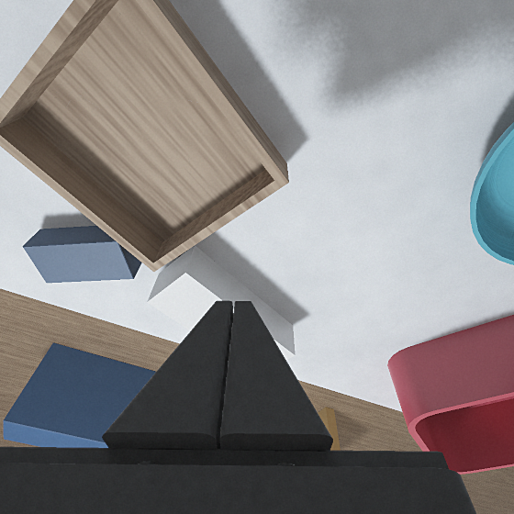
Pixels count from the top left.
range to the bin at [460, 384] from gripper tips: 240 millimetres
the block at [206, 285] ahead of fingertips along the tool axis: 79 millimetres
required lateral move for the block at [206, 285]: Left
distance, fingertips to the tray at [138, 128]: 133 millimetres
